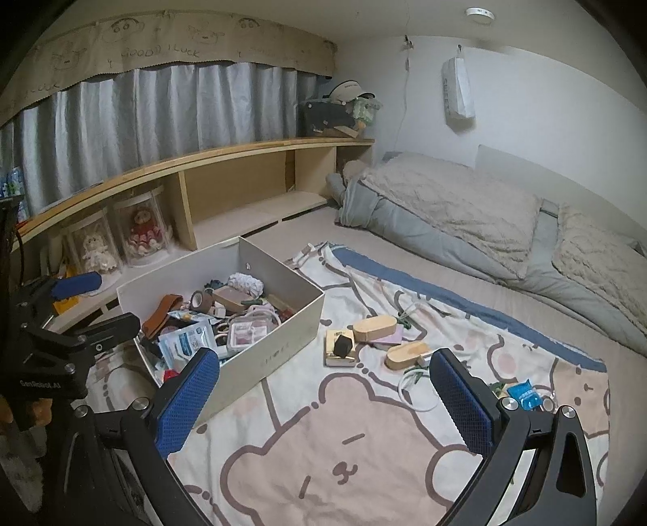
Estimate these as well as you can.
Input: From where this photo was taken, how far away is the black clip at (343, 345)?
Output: 41.5 centimetres
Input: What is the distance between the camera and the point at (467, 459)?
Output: 25.5 centimetres
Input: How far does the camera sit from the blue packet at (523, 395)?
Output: 30.9 centimetres
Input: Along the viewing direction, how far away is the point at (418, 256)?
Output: 80.0 centimetres
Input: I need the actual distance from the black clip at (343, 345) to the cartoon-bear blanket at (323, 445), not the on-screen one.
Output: 17.2 centimetres
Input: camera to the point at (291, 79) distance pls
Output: 94.8 centimetres
